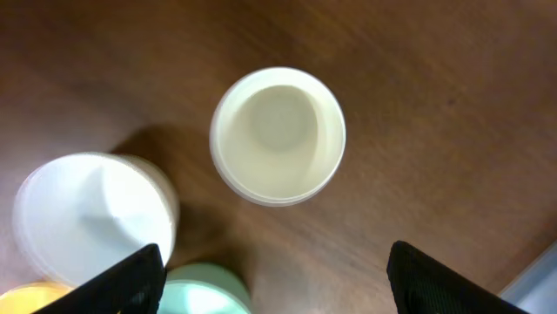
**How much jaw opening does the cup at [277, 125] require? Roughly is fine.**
My estimate is 8cm.

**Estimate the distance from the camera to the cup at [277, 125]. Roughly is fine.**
The depth is 24cm.

